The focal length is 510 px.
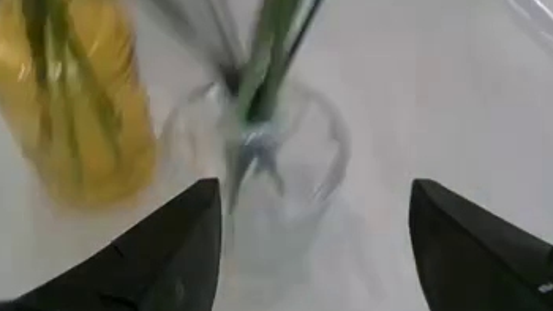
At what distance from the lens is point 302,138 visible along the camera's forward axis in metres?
0.284

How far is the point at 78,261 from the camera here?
0.236 m

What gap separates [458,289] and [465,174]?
0.670 feet

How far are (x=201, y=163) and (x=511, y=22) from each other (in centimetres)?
24.1

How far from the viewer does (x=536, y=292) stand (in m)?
0.065

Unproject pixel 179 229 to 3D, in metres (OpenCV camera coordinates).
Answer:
(-0.015, 0.011, 0.079)

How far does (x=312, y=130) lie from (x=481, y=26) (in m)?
0.157

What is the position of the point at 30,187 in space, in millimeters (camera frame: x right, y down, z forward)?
(-124, 16, 255)

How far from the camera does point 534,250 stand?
7.5cm

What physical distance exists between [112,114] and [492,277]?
0.181 metres

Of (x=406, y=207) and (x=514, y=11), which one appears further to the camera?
(x=514, y=11)

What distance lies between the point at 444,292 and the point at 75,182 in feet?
0.639

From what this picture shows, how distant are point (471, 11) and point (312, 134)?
0.166 m

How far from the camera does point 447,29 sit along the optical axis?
0.345 meters

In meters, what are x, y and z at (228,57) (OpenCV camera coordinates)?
(-0.030, -0.062, 0.316)

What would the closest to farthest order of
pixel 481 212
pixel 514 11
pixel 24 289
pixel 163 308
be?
pixel 163 308
pixel 481 212
pixel 24 289
pixel 514 11

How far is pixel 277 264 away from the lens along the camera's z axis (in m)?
0.240

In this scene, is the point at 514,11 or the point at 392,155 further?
the point at 514,11

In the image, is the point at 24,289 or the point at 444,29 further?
the point at 444,29

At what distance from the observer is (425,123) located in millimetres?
295

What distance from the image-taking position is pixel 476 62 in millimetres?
327

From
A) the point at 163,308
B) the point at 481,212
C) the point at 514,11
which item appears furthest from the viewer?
the point at 514,11

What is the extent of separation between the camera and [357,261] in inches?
9.60
